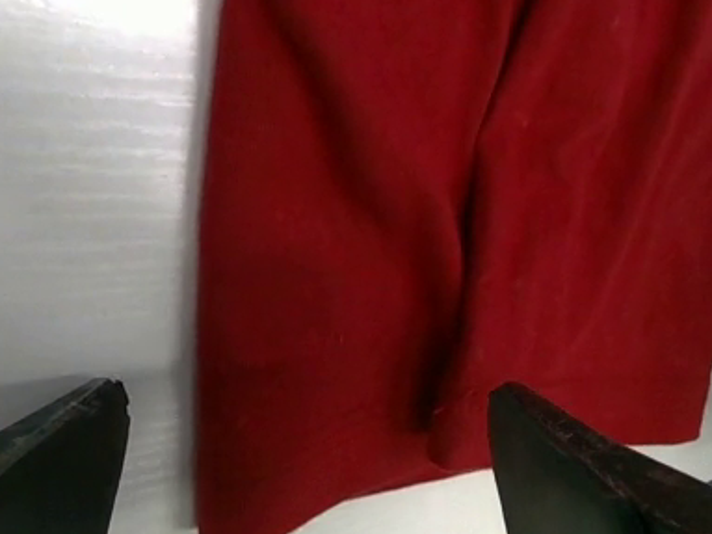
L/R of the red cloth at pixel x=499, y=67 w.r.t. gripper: right
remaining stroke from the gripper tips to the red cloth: 0.072 m
